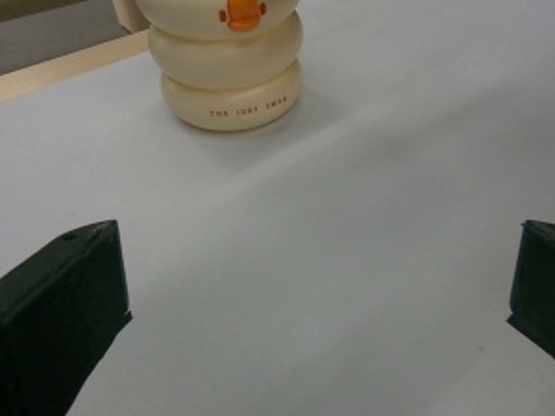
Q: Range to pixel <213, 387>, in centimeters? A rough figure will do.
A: The distance between the lens and pixel <213, 387> is 17 centimeters.
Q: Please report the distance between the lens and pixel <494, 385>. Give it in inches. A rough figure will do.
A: Pixel <494, 385> is at a depth of 6 inches.
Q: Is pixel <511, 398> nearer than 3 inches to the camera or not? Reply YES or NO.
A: NO
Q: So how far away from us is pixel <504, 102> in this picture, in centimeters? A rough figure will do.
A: Pixel <504, 102> is at a depth of 31 centimeters.
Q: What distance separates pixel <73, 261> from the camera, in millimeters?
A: Along the camera's viewing axis, pixel <73, 261> is 73 millimeters out.
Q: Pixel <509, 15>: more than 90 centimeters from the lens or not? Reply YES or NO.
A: NO
